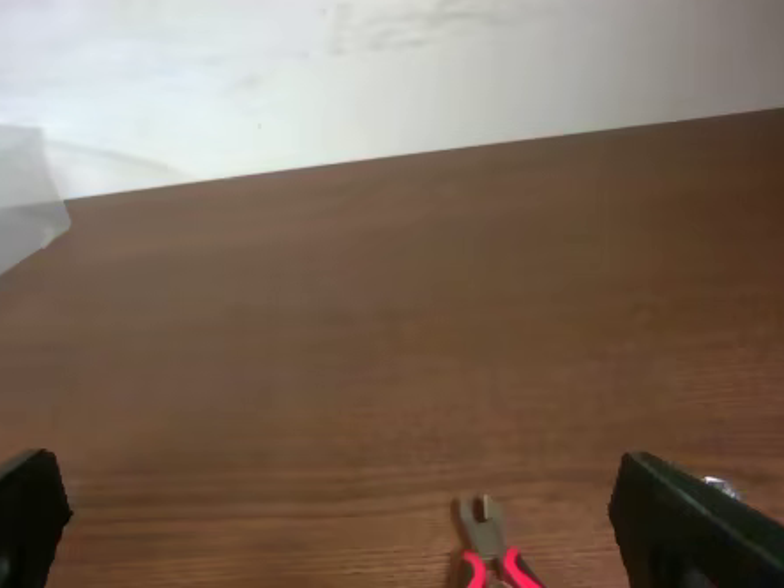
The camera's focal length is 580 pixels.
<question>How big is the gap between the gripper tips and the pliers at [484, 560]? Answer in cm.</question>
<answer>Approximately 18.3cm.</answer>
